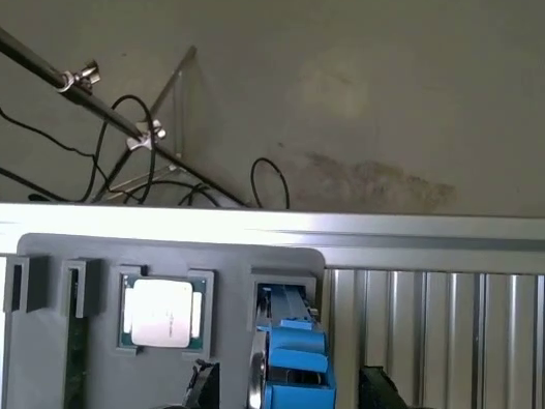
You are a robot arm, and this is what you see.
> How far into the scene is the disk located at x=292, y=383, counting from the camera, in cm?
about 11.5 cm
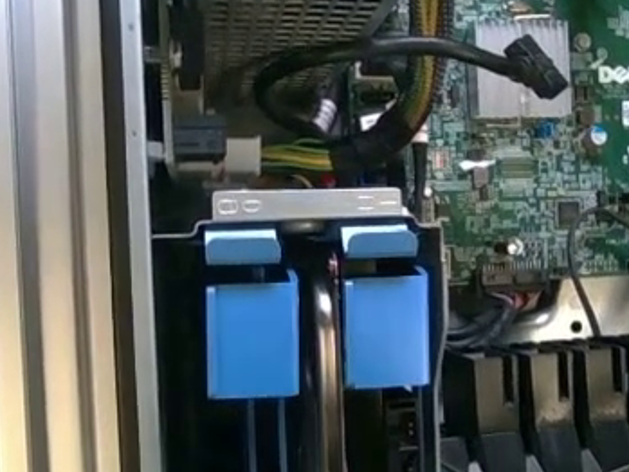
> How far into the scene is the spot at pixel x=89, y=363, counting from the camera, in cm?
about 31.3 cm
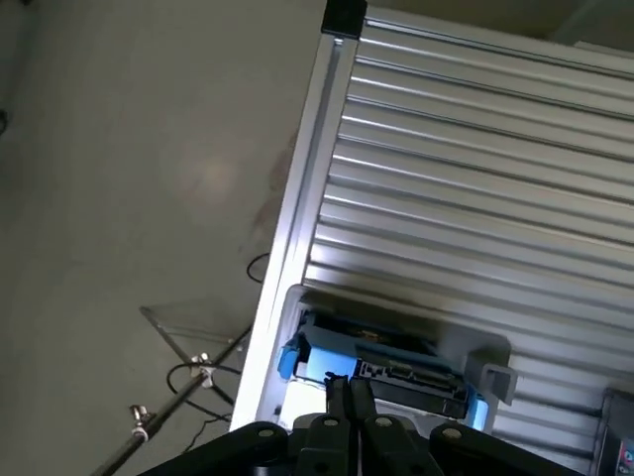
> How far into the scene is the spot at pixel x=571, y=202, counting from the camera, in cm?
about 37.0 cm
